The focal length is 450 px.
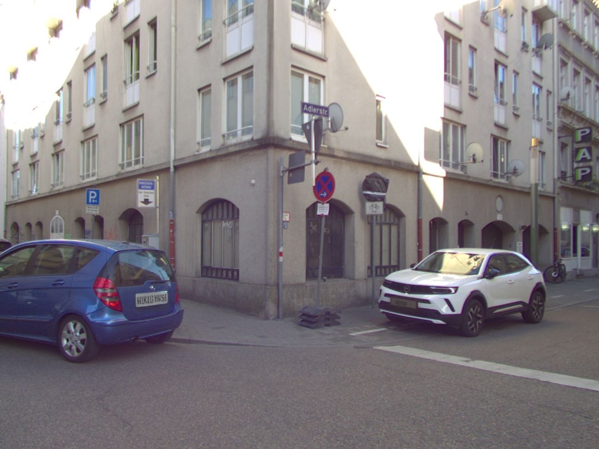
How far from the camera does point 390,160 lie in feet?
39.7

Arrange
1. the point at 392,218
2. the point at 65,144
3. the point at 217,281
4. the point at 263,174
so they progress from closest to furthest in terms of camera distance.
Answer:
the point at 263,174
the point at 217,281
the point at 392,218
the point at 65,144

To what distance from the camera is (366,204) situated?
36.3 feet

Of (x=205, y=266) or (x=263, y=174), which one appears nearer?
(x=263, y=174)

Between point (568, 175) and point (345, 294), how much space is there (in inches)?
630

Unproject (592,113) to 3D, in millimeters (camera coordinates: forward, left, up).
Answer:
(24510, -14482, 5354)

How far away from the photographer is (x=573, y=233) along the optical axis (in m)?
22.1

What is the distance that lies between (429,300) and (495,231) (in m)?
10.9

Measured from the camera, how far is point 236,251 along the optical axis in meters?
10.3

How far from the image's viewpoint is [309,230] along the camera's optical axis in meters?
10.4

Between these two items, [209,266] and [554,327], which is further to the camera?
[209,266]

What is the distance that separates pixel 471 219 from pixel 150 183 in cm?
1026

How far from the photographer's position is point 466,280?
8395mm

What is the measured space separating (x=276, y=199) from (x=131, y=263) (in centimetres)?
441

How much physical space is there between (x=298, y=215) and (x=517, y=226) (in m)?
11.5

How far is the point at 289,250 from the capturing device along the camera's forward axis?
9531mm

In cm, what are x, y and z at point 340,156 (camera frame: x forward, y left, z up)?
(1062, -92, 152)

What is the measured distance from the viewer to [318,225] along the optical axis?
423 inches

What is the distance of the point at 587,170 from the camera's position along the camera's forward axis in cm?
2005

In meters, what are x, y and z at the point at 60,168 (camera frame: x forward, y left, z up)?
(18.15, 10.15, 2.31)

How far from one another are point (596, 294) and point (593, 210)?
899 centimetres

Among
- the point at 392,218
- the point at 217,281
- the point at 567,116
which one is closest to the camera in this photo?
the point at 217,281

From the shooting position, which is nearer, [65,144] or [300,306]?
[300,306]
